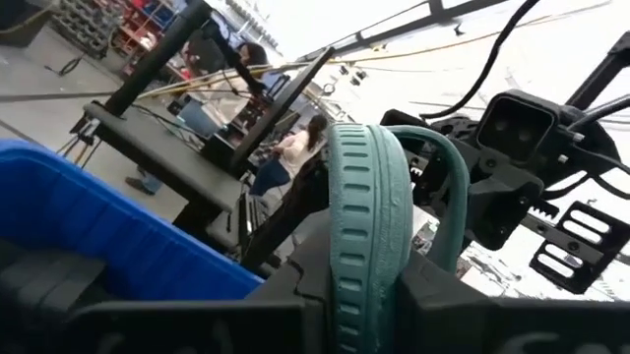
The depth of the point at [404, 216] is 7.5 cm.
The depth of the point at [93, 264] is 39.2 cm.
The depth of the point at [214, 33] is 88.3 cm.
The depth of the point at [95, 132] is 80.9 cm.
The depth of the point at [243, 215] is 109.0 cm.
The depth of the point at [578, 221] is 21.8 cm.
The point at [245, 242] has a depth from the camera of 91.9 cm.
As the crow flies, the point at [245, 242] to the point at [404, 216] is 89.1 cm.
